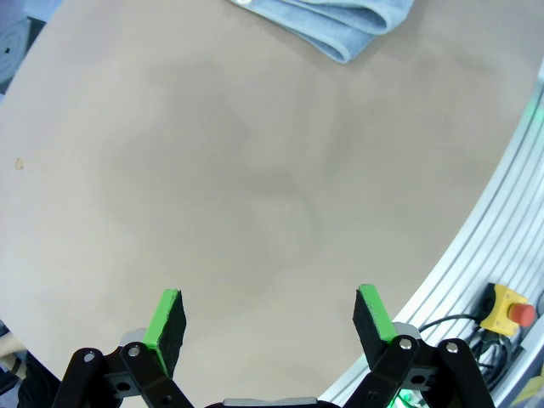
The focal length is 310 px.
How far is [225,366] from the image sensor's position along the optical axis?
32.8cm

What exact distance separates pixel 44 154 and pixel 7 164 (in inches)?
3.25

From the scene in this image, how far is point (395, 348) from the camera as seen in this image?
0.291 feet

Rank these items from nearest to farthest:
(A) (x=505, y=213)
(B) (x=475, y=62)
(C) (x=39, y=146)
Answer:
(B) (x=475, y=62)
(C) (x=39, y=146)
(A) (x=505, y=213)

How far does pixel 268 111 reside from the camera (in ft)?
0.98

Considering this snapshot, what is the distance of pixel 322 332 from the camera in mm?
321

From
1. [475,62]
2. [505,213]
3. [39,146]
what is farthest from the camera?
[505,213]

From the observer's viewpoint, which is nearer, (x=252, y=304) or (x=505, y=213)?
(x=252, y=304)

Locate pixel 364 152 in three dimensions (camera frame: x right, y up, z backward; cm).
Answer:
(9.5, 5.7, -30.2)

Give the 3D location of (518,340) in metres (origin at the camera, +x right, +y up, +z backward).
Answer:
(0.525, -0.280, -0.459)

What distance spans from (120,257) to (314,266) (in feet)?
0.71

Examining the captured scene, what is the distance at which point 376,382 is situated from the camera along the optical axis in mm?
76

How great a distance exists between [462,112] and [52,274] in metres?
0.54

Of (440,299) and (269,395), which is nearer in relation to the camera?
(269,395)

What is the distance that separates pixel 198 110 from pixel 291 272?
194 millimetres

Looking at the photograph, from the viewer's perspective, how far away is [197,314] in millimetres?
322

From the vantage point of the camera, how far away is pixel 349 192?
0.31m

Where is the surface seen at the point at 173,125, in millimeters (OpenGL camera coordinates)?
(-102, 87, -304)

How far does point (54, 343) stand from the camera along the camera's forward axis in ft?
1.10

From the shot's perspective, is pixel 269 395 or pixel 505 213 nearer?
pixel 269 395

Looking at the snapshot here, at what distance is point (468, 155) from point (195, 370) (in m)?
0.41

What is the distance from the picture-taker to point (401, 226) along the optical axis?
0.31 meters

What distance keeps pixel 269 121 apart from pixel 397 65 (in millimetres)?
155
